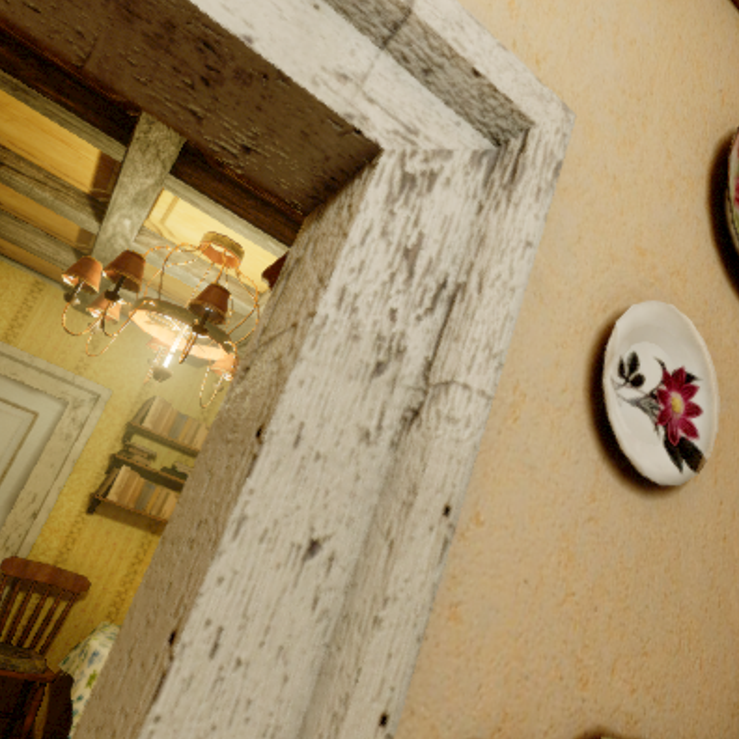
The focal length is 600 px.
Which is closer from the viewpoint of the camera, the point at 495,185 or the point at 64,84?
the point at 495,185

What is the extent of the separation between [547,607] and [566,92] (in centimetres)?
72

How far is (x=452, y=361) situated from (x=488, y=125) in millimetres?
326

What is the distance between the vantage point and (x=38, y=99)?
2.13 m

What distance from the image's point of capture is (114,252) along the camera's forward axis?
3161 millimetres

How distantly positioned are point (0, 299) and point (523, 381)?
4445mm

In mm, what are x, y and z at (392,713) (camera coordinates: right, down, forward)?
(22, 319, 545)

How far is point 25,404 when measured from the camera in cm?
424

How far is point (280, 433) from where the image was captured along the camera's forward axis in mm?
583

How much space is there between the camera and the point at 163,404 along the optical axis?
4428 mm

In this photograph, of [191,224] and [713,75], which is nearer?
[713,75]

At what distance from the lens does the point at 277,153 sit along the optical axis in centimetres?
77

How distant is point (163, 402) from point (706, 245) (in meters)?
4.03

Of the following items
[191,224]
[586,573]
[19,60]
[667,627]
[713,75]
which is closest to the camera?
[586,573]

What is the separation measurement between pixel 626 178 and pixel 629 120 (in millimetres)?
104

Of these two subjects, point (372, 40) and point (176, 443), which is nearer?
point (372, 40)

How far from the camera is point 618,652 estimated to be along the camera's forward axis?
788mm

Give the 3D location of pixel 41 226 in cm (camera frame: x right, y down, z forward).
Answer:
(-190, -82, 352)

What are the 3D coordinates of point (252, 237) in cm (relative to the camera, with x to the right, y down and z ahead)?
(-48, -54, 251)

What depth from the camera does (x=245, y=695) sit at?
532 mm

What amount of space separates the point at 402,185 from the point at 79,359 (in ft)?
14.1

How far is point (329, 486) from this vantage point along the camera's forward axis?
60 centimetres

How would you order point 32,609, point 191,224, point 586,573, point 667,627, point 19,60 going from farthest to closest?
point 32,609
point 191,224
point 19,60
point 667,627
point 586,573
